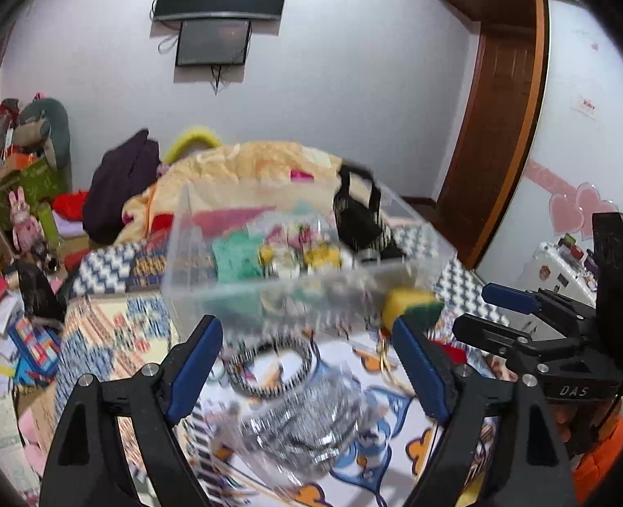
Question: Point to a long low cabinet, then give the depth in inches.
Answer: I can't see the long low cabinet here.

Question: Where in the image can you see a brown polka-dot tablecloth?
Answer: This image doesn't seem to have a brown polka-dot tablecloth in it.

